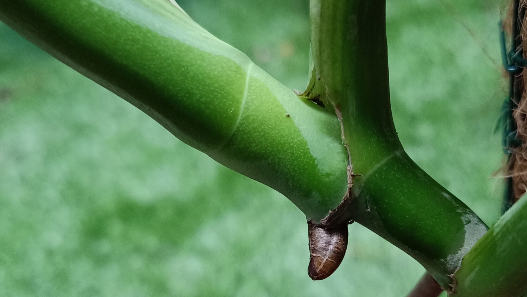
How much is the width of the brown dried sheath at <325, 249>, in centimeters?
Answer: About 0.9 cm.
What is the maximum extent of the brown dried sheath at <325, 249>, in centimeters?
Answer: Around 1.4 cm long.
Estimate how far from the lens the brown dried sheath at <325, 249> is. (in centimeters)
Answer: It's 17.4 cm away.
